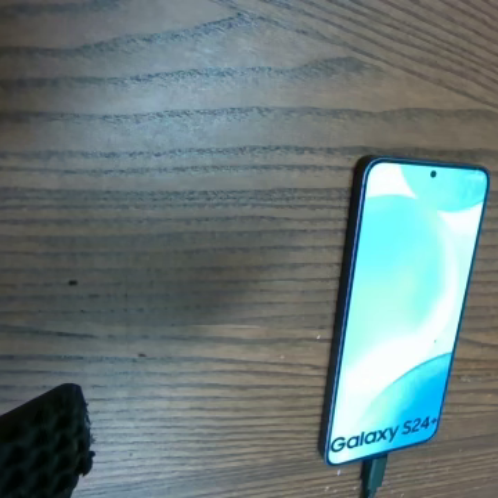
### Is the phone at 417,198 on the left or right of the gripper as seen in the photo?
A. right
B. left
A

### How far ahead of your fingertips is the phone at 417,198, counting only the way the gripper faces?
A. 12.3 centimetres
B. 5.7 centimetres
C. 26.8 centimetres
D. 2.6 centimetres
A

